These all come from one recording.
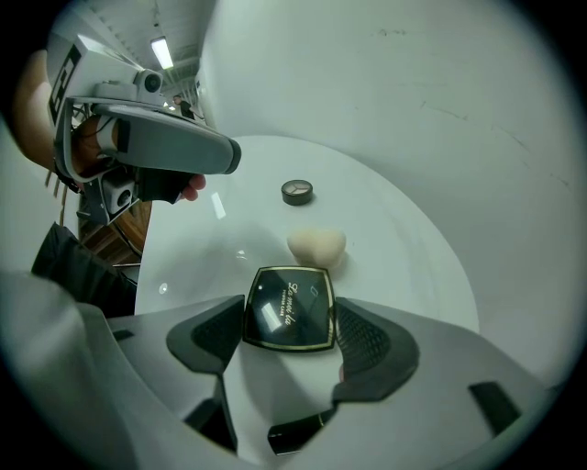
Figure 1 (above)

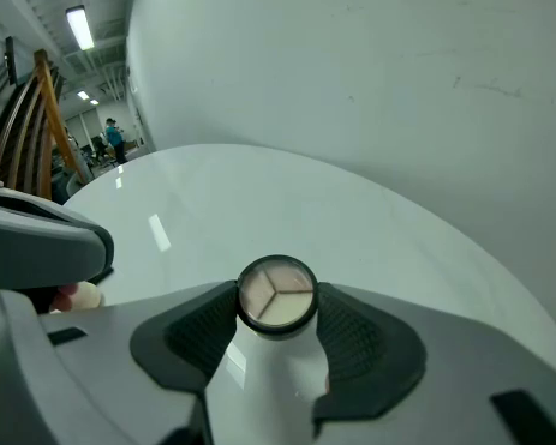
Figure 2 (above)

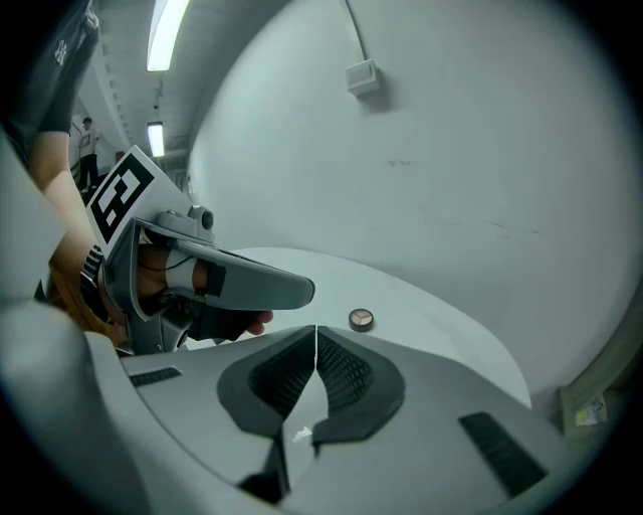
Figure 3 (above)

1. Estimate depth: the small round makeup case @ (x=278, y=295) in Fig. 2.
Approx. 10.3 centimeters.
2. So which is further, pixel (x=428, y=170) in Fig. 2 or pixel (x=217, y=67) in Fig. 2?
Pixel (x=217, y=67) in Fig. 2.
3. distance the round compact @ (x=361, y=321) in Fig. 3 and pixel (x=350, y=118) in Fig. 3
Approx. 56.3 centimeters.
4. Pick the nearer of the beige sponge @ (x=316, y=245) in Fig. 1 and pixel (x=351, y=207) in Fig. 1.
The beige sponge @ (x=316, y=245) in Fig. 1.
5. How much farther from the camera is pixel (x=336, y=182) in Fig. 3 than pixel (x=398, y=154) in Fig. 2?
25.2 centimeters.
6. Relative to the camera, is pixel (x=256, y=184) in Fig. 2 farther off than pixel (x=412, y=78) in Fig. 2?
Yes.
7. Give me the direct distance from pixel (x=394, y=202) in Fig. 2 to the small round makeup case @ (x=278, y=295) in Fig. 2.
Approx. 22.3 centimeters.
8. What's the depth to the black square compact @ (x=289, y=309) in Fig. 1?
Approx. 8.5 centimeters.
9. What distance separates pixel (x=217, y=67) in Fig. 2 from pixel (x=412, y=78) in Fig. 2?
Approx. 55.5 centimeters.
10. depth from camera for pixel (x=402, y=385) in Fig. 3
Approx. 4.2 centimeters.
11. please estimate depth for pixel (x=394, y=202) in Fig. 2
Approx. 23.3 centimeters.
